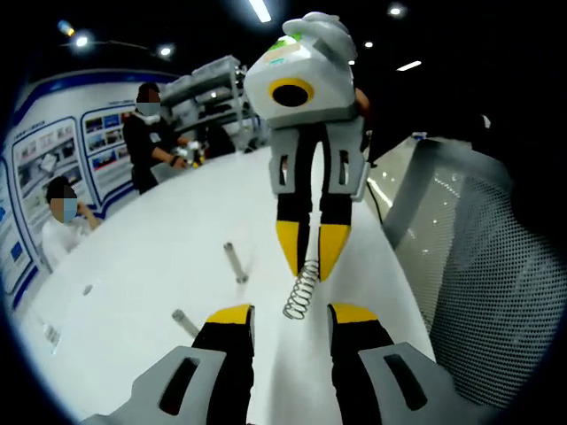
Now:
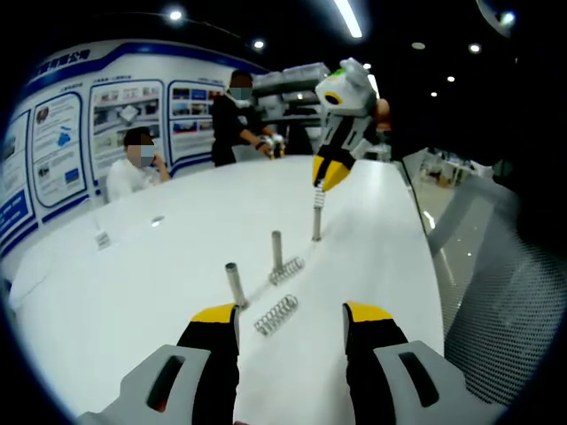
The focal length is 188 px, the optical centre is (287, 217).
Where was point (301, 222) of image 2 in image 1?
[224, 253]
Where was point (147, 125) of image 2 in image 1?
[67, 170]
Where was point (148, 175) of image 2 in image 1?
[78, 227]
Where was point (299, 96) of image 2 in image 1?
[213, 95]
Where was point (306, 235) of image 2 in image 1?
[231, 274]
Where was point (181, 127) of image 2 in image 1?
[100, 161]
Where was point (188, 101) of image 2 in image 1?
[102, 131]
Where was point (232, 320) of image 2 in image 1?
on the gripper
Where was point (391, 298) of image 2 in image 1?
hidden
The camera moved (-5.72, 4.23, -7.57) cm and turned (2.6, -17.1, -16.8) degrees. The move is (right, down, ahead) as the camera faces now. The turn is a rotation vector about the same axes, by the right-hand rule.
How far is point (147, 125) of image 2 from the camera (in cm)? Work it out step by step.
In image 1: (67, 170)
Lens distortion: too large to triangulate
Estimated depth ≈ 142.8 cm
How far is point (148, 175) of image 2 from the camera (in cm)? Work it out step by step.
In image 1: (78, 227)
Lens distortion: too large to triangulate
Estimated depth ≈ 101.1 cm
